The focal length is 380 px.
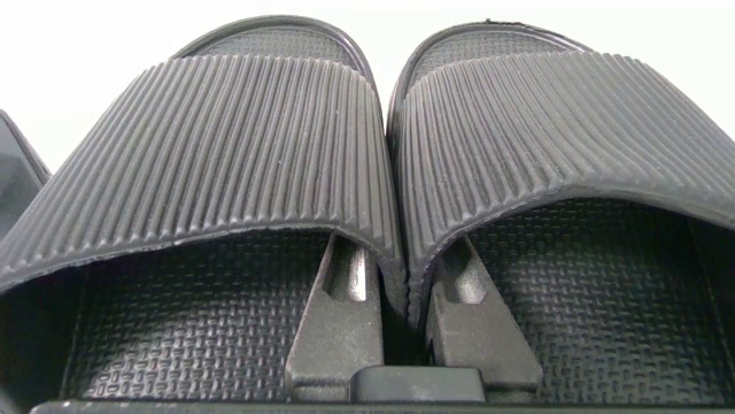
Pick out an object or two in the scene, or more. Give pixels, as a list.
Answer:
- black slippers (287, 150)

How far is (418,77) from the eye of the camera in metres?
0.129

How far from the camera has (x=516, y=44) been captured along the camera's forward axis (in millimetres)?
142

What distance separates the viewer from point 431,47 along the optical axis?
5.63 inches

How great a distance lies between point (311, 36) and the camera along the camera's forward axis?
138 mm
